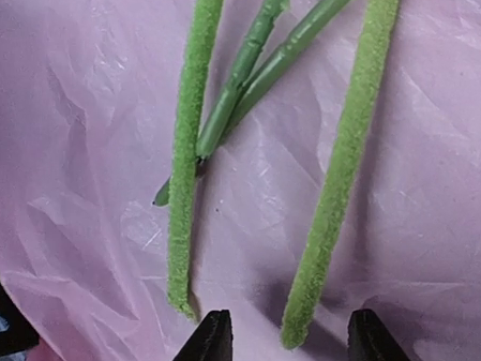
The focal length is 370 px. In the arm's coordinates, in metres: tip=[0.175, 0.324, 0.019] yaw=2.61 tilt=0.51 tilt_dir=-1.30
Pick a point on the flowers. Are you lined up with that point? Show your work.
Flowers: at (350, 129)
Going straight down, the gripper lands at: (291, 325)
Error right in the image ≈ 0.014 m
Error up in the image ≈ 0.056 m
Image right, in the arm's axes = (cos(yaw), sin(yaw)) = (cos(2.61), sin(2.61)) = (-0.862, 0.507)
Image up, in the arm's axes = (-sin(yaw), cos(yaw)) = (-0.507, -0.862)
Move = error right × image right + error up × image up = 0.014 × (-0.862, 0.507) + 0.056 × (-0.507, -0.862) = (-0.040, -0.041) m
Target = tip + move = (0.175, 0.324) + (-0.040, -0.041) = (0.135, 0.283) m
Distance to move = √((-0.040)² + (-0.041)²) = 0.057 m
Lined up (within 0.02 m)? 0.057 ≥ 0.02, so no
